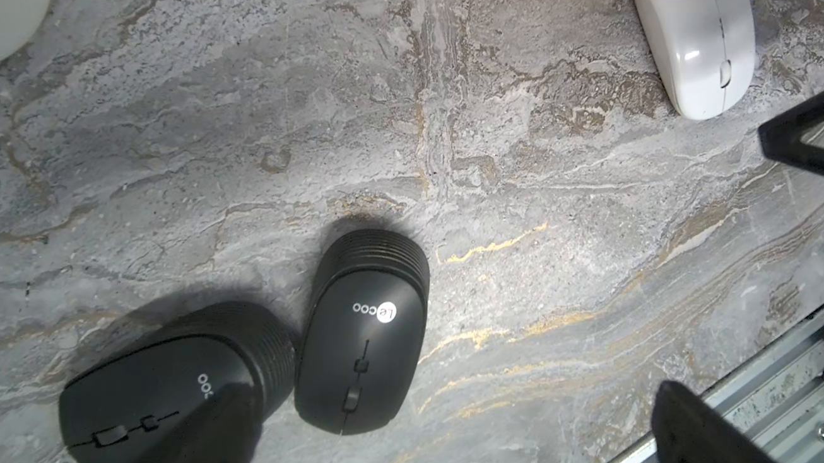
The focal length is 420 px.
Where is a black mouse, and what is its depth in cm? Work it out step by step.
Location: (361, 350)
Edges: (345, 434), (383, 230)
Apparent size = sqrt((383 - 345)**2 + (434 - 230)**2) = 208 px
Real size ~ 9.7 cm
Distance = focal length * real size / apparent size = 420 * 9.7 / 208 = 19.6 cm
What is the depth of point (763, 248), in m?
0.296
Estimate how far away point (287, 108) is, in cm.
21.3
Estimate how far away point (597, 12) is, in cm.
25.5
